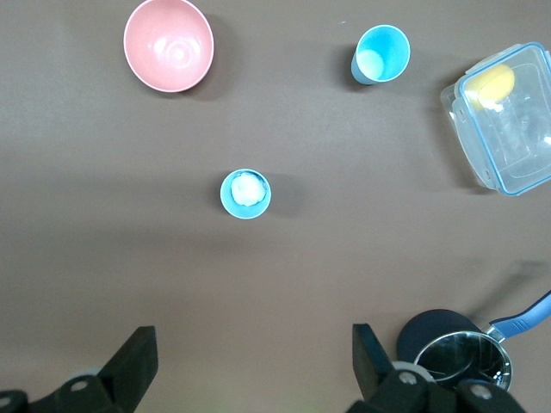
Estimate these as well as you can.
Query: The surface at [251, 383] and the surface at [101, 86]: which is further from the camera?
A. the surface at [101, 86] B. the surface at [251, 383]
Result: B
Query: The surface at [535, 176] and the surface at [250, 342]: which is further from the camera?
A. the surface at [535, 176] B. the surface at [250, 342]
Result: B
